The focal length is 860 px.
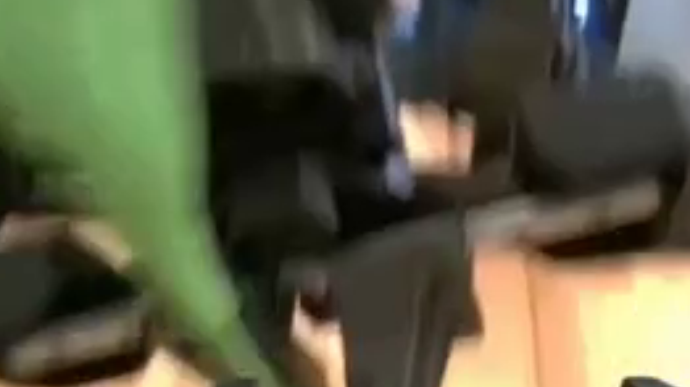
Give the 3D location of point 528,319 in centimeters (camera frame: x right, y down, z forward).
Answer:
(11.8, 8.2, 54.4)

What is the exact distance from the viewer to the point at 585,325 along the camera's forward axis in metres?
0.539

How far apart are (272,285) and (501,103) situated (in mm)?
357

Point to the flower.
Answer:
(111,154)

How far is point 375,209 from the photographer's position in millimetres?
204

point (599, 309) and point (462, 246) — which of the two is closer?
point (462, 246)

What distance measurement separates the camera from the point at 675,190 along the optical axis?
0.193m

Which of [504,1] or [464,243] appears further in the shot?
[504,1]

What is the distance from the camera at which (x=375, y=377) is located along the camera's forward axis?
18.1 cm

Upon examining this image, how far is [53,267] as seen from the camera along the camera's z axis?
0.658 ft

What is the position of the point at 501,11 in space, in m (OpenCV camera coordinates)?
(0.093, -0.106, 0.513)

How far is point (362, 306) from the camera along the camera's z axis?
0.605ft

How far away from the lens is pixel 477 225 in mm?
199

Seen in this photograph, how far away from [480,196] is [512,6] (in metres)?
0.338

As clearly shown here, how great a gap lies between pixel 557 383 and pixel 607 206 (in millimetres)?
327

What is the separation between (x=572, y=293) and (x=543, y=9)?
18.7 centimetres

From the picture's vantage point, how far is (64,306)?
0.208 meters

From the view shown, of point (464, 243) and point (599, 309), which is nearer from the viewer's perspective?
point (464, 243)
